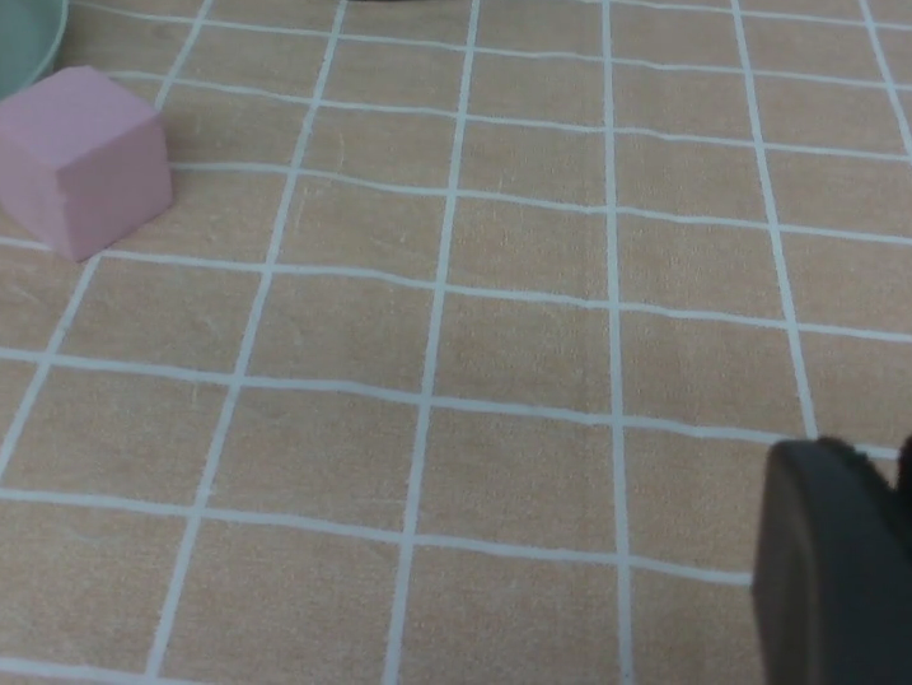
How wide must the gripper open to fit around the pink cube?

About 52 mm.

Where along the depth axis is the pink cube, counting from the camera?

About 297 mm.

